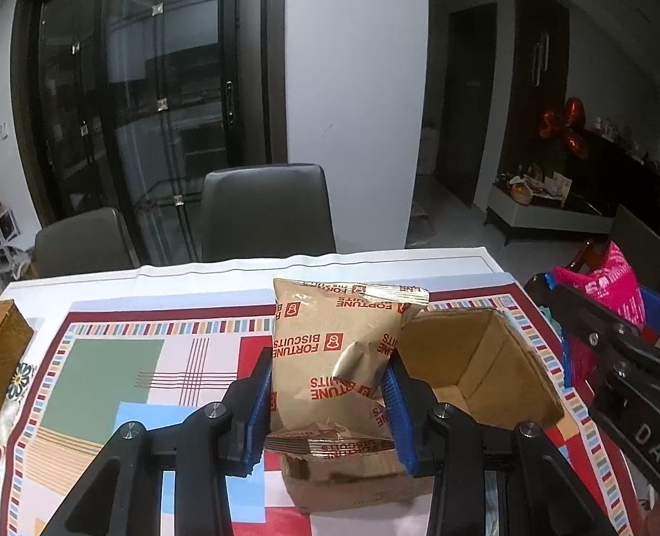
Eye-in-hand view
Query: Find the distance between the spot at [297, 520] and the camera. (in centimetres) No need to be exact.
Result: 22 cm
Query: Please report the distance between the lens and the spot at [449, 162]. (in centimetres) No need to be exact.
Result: 301 cm
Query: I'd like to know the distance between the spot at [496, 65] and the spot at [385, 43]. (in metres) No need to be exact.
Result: 1.69 m
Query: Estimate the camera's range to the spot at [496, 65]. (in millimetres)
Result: 1791 mm
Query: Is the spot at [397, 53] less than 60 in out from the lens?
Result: yep
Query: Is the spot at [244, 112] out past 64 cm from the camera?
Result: yep
